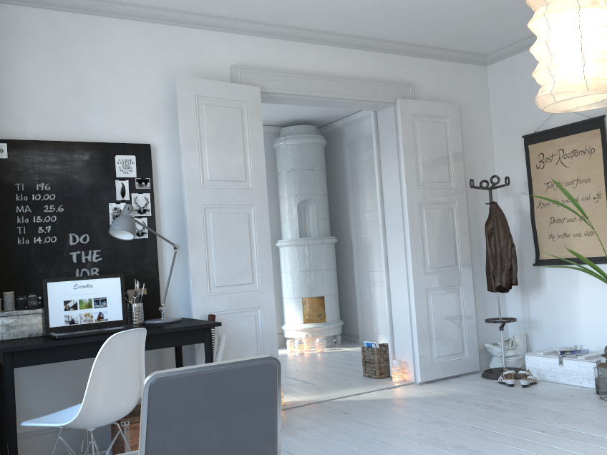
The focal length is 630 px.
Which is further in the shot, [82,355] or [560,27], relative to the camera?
[82,355]

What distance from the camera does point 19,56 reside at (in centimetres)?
387

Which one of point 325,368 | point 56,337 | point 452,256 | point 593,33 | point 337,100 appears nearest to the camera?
point 593,33

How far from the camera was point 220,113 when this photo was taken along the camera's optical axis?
14.3ft

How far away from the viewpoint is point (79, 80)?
4.03 meters

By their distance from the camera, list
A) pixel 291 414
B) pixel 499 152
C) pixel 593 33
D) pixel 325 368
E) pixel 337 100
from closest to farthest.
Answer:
pixel 593 33 → pixel 291 414 → pixel 337 100 → pixel 499 152 → pixel 325 368

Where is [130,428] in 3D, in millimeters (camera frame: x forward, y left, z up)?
(3428, 941, -1093)

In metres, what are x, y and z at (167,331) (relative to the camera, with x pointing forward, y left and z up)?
(3.40, 0.73, -0.56)

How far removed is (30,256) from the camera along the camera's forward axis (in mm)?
3752

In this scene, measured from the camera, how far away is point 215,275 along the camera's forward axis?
4237mm

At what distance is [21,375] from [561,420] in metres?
3.23

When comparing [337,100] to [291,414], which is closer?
[291,414]

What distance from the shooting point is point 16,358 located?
3.06m

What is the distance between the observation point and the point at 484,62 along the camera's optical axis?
5851 mm

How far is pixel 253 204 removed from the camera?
4.48 metres

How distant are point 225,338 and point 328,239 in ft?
12.7

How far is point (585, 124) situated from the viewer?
5.02m

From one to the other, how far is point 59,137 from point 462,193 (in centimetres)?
331

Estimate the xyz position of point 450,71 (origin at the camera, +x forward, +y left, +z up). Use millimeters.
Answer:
(5680, -1307, 1390)

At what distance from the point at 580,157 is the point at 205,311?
3.18 m

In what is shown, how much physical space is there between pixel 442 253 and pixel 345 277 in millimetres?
2958

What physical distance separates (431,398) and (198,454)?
3.12m

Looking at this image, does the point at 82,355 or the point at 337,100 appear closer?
the point at 82,355
